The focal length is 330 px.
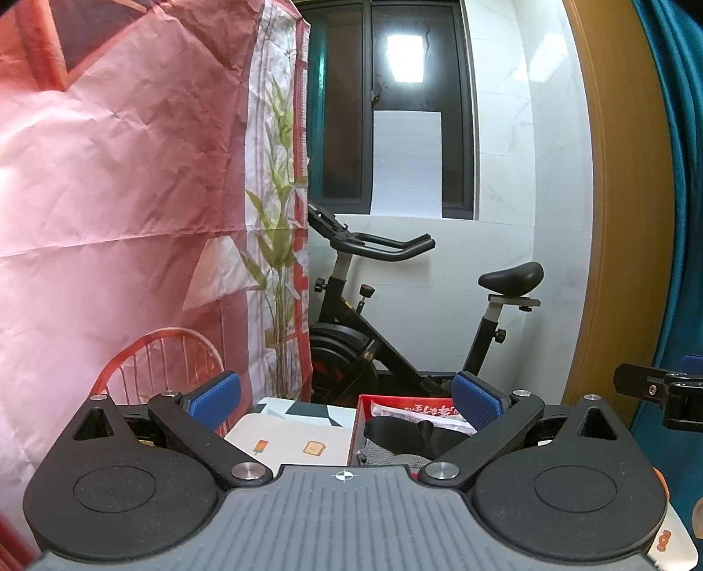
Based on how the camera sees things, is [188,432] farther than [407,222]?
No

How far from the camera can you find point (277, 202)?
843mm

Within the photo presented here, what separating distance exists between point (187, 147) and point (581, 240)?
108.3 cm

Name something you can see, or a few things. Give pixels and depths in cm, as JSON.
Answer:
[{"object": "black exercise bike", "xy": [375, 342], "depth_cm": 123.1}, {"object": "packet", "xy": [414, 417], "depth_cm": 61.0}, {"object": "pink printed backdrop", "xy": [132, 198], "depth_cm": 36.9}, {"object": "mask", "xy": [396, 433], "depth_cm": 53.3}]

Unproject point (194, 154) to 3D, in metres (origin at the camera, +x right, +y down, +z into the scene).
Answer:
(-0.264, -0.248, 0.490)

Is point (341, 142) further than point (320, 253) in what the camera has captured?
Yes

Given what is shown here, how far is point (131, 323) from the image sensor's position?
39.0 centimetres

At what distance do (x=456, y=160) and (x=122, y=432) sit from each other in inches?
64.28

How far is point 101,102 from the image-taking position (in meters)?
0.270

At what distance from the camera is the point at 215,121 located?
1.732ft

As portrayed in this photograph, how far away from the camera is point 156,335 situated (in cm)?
44.5

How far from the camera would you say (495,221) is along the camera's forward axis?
1.313 m

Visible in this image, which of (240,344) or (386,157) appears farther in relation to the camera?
(386,157)

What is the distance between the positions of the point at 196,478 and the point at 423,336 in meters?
1.477

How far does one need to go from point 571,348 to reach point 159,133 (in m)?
1.184

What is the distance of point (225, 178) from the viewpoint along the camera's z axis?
23.47 inches

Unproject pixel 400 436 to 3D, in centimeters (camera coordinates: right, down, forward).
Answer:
(9.3, 24.2, 52.8)

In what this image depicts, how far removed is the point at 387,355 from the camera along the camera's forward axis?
1.242 m
